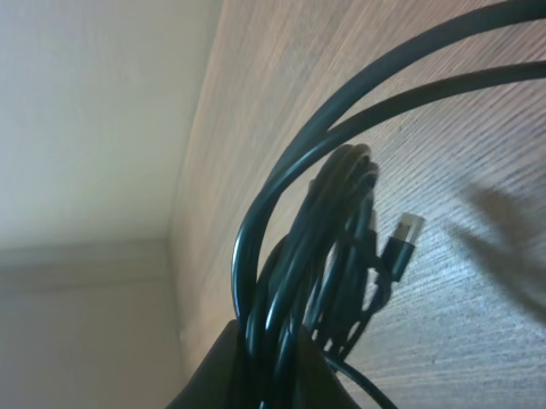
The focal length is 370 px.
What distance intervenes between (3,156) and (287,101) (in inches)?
21.41

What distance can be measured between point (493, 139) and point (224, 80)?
0.371m

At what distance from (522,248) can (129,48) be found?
0.503 metres

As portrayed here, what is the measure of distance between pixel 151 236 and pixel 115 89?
0.506 metres

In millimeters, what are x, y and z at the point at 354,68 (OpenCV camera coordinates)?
(51, -85, 231)

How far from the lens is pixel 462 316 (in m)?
0.171

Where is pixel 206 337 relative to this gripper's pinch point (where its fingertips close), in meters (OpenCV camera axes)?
(-0.115, 0.198, 0.545)

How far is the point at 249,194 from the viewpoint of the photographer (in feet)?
1.337

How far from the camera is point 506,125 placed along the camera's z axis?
0.484ft

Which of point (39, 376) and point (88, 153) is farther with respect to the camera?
point (39, 376)

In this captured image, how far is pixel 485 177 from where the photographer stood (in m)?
0.157

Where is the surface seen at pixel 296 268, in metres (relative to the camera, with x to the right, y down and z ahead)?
(0.005, 0.015, 0.085)

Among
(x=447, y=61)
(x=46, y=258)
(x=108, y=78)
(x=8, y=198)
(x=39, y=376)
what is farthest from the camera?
(x=46, y=258)

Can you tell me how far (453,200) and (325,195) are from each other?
0.358 ft

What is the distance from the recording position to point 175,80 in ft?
1.816

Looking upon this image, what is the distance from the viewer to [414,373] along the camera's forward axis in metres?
0.201

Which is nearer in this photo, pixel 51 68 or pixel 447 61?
pixel 447 61

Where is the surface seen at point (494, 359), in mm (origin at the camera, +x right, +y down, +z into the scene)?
(95, 67, 159)

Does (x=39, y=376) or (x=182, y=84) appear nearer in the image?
(x=182, y=84)

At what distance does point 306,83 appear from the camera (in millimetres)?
284

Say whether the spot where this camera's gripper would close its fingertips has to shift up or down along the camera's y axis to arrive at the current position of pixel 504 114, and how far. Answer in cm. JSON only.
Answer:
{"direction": "up", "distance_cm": 7.1}

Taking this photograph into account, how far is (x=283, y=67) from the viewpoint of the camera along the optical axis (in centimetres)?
31.8

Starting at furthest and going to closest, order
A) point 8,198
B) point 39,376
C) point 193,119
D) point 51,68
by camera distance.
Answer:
1. point 39,376
2. point 8,198
3. point 193,119
4. point 51,68

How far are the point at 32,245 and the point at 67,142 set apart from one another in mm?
405

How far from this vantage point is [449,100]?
17.1 cm

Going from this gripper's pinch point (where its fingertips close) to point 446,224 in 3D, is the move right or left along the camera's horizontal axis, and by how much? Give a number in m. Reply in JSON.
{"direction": "right", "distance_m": 0.084}

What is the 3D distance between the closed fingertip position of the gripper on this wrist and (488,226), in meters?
0.115
